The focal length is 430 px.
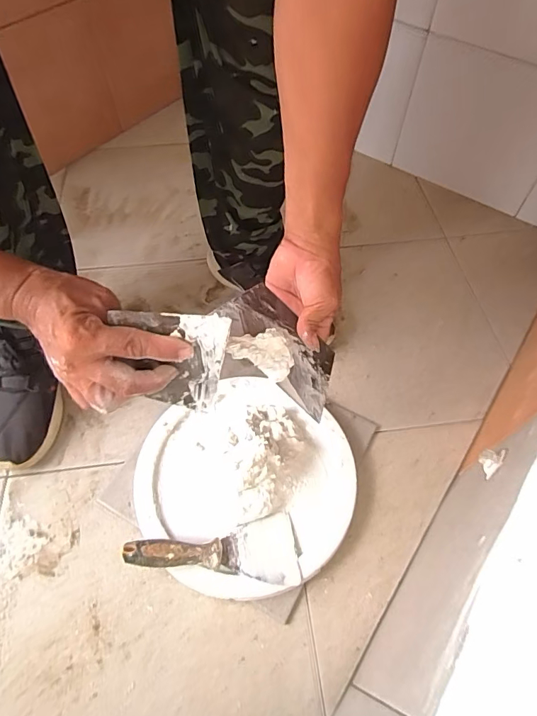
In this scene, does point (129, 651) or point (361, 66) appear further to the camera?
point (129, 651)

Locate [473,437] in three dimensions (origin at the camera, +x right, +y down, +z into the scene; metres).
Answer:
(0.313, 0.121, 0.661)

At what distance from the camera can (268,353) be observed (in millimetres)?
411

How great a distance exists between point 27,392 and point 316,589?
48.8 centimetres

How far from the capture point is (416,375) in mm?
724

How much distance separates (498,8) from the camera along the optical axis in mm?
973

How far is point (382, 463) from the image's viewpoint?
2.104 ft

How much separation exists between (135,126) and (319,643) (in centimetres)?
121.3

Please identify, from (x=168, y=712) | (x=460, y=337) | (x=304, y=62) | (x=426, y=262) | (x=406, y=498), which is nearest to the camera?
(x=304, y=62)

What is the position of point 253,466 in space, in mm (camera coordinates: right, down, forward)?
(-19, 140, 559)

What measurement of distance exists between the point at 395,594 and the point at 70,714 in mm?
401

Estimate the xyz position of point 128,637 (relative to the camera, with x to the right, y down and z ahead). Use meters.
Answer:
(-0.170, 0.339, 0.524)

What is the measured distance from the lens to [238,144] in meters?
0.547

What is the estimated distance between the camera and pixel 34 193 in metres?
0.589

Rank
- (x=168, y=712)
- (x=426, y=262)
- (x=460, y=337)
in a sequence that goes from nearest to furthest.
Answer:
(x=168, y=712) < (x=460, y=337) < (x=426, y=262)

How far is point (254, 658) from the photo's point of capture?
51.6cm

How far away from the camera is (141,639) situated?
524 mm

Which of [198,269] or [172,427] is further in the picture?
[198,269]

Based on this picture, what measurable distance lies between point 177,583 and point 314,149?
1.731ft

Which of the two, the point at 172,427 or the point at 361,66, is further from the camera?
the point at 172,427

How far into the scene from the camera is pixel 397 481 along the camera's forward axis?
2.066ft

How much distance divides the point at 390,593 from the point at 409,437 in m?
0.220

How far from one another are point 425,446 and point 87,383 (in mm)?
506
